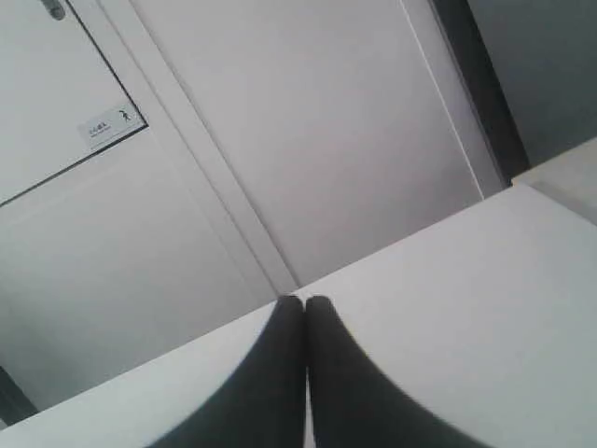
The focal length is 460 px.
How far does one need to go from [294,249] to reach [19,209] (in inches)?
26.68

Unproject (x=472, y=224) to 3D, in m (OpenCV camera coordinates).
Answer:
(0.293, 0.035, 0.772)

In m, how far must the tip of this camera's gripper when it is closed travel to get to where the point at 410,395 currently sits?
0.42

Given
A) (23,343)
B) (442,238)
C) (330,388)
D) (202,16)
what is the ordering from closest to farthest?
1. (330,388)
2. (442,238)
3. (202,16)
4. (23,343)

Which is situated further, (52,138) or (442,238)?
(52,138)

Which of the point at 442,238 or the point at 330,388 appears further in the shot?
the point at 442,238

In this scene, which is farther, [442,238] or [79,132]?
[79,132]

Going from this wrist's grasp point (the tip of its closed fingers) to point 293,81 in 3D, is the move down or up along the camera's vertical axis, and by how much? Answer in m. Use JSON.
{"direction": "up", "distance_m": 0.323}

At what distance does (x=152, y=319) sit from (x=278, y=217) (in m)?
0.44

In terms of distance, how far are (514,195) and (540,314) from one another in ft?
1.08

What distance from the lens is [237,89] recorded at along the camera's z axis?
1086 mm

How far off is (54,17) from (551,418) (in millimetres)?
1100

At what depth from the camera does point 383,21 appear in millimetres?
1081

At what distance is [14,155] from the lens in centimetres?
106.8

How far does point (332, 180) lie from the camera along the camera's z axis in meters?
1.19

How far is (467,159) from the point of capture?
1201 millimetres

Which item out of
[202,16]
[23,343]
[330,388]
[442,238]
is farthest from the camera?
[23,343]

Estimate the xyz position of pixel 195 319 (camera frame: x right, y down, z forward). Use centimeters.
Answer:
(-27.8, 31.7, 126.1)

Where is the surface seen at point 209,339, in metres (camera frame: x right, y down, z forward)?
(-0.152, 0.234, 0.797)

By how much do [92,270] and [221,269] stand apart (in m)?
0.32

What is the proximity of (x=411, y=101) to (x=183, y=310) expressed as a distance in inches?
31.92

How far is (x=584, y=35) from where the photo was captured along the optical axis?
3.008ft

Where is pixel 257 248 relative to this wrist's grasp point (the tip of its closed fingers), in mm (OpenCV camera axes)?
(-103, 86, 1084)

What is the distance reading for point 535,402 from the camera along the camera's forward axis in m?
0.42

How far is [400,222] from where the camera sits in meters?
1.24

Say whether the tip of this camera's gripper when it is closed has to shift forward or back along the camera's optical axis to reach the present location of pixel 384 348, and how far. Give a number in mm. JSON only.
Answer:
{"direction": "forward", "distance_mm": 457}

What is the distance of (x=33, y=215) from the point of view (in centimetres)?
111.9
